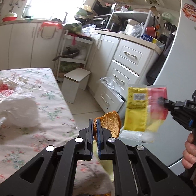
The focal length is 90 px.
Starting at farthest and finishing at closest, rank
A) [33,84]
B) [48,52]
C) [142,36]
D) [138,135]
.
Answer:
[48,52] → [142,36] → [33,84] → [138,135]

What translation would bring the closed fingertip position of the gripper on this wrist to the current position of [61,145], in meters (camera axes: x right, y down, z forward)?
(-0.064, 0.060, 0.028)

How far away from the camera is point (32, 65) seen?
3.246 feet

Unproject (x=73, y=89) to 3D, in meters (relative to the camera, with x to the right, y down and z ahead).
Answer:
(-0.231, -0.081, 0.844)

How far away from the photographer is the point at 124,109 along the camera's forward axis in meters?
0.77

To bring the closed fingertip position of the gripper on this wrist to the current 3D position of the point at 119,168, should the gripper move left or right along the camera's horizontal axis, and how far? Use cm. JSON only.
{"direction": "right", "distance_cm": 2.2}

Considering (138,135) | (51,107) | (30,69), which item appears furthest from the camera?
(30,69)

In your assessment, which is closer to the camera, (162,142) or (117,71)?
(162,142)

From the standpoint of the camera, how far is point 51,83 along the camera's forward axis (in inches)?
12.68

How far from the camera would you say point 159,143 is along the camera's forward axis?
13.87 inches

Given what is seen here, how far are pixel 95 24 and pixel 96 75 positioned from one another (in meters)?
1.05

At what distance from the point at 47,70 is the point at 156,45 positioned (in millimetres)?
666

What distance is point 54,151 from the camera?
60mm

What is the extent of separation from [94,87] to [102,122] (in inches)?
36.75

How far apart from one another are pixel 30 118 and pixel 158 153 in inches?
22.17

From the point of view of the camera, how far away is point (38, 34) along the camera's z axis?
770mm

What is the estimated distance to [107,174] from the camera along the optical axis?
5.60 inches

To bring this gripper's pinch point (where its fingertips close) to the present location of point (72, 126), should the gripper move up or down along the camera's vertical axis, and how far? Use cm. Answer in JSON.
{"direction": "down", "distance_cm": 3.4}

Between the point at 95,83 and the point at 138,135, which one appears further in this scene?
the point at 95,83

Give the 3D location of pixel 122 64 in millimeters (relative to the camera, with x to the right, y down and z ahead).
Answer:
(202, -278, 716)

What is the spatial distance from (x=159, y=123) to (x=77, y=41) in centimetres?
119.3

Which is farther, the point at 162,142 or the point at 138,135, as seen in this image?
the point at 162,142

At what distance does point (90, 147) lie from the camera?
7.3 centimetres

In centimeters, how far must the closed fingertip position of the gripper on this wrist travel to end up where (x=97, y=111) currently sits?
83.5

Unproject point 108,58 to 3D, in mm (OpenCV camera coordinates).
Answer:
(106, -377, 838)

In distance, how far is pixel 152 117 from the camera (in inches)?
6.77

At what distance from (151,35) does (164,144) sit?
88.5 cm
